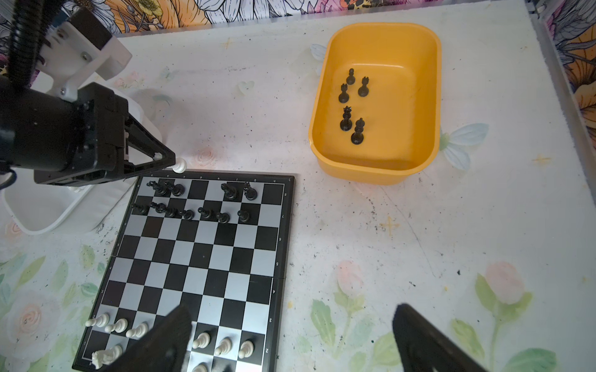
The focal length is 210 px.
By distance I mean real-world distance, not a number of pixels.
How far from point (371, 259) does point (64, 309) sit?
48.6 cm

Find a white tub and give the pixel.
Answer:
[42,212]

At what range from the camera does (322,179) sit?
33.5cm

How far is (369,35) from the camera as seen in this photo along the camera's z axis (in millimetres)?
347

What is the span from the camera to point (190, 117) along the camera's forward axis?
41.9cm

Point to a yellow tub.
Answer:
[374,167]

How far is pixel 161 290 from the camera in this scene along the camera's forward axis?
30.1 centimetres

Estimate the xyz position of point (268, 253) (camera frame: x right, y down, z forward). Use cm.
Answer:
(-3.4, 7.6, 29.5)

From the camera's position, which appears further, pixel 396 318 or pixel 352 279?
pixel 352 279

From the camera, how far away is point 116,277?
31.8cm

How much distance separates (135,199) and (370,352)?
0.42 meters

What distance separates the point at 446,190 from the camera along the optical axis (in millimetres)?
301

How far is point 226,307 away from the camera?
28.1 centimetres

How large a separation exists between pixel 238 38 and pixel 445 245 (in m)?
0.55

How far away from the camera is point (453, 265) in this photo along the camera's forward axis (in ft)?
0.89

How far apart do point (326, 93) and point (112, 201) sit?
15.97 inches

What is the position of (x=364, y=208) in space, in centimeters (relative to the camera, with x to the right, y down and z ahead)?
(10.8, 1.8, 31.0)

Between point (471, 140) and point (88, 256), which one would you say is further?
point (88, 256)

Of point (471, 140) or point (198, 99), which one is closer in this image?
point (471, 140)
